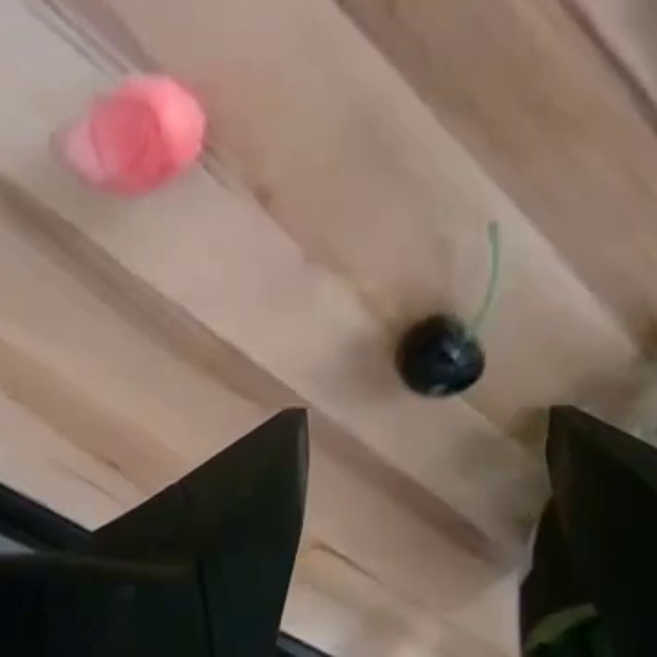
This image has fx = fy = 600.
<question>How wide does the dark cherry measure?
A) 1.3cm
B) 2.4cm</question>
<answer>B</answer>
